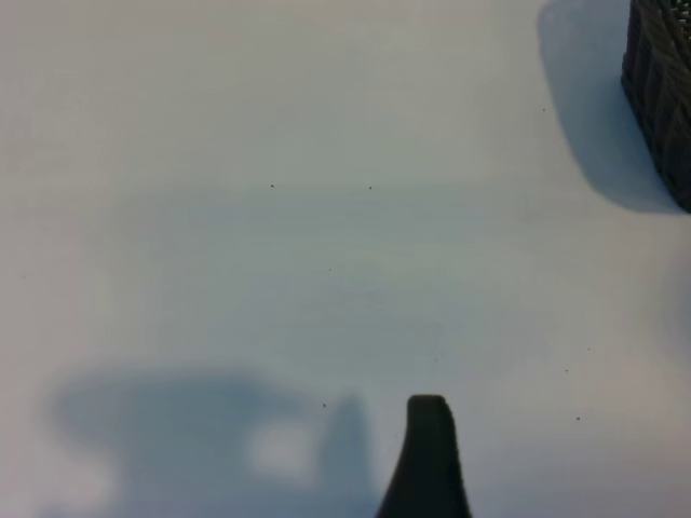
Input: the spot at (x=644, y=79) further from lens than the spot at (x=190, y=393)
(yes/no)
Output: yes
